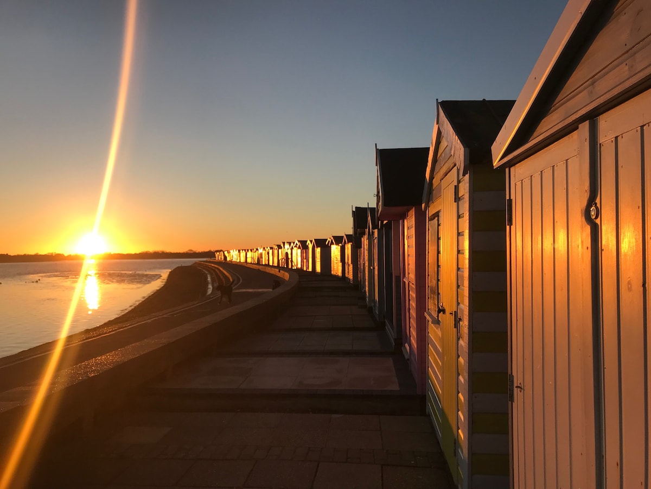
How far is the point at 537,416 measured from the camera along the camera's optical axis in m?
2.56

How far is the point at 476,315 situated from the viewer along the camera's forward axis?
3.71m

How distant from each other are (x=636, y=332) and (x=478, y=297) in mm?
2126

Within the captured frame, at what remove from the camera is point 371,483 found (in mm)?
4344

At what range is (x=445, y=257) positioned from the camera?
15.4 feet

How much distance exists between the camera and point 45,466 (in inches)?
177

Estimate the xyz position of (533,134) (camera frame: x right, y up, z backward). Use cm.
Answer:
(115, 61, -252)

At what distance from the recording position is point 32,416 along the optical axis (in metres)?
4.32

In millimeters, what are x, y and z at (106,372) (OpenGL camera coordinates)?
(-2757, -1616, -5723)

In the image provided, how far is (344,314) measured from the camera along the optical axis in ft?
50.6

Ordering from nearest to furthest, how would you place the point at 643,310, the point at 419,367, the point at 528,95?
the point at 643,310, the point at 528,95, the point at 419,367

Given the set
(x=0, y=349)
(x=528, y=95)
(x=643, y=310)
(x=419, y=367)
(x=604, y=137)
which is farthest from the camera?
(x=0, y=349)

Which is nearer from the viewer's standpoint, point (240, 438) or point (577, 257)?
point (577, 257)

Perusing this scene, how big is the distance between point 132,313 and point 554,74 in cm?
3016

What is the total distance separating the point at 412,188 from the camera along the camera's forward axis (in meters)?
7.21

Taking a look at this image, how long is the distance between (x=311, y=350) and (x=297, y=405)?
3224 millimetres

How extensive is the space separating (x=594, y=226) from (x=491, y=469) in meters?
2.71

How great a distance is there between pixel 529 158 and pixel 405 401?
4784 mm

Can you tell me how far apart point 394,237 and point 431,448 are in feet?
18.2

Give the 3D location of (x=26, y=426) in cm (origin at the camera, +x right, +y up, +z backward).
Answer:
(-279, -169, -423)

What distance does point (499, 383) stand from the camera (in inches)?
146

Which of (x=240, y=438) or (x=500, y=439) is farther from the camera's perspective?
(x=240, y=438)

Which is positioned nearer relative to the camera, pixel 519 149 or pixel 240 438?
pixel 519 149
